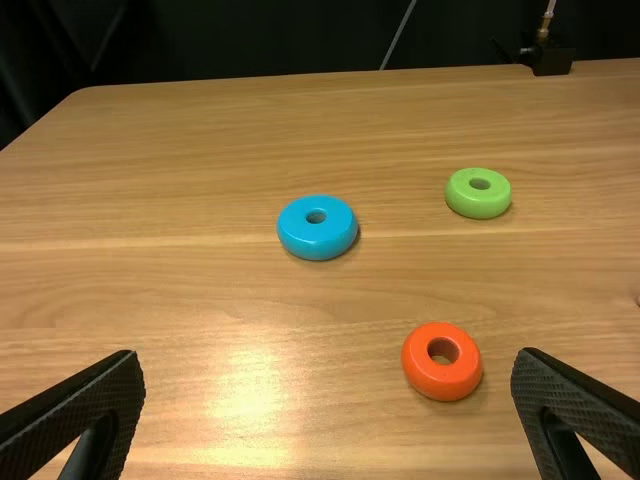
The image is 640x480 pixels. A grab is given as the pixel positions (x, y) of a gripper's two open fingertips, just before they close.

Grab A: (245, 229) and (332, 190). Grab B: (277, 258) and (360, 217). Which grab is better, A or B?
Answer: B

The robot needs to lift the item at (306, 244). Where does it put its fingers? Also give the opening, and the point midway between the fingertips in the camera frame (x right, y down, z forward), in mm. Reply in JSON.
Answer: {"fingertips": [[265, 238], [370, 228]], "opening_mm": 83, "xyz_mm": [-4, -4, 308]}

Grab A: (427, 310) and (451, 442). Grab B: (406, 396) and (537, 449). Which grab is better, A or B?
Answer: A

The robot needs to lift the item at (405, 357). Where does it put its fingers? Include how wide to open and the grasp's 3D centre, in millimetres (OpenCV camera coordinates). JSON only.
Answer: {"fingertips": [[384, 348], [499, 390]], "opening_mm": 64, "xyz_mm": [65, 73, 219]}

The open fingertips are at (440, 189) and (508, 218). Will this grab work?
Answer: Yes

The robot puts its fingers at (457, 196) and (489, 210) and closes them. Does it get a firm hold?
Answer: No

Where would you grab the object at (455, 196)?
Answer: [[432, 190], [523, 208]]

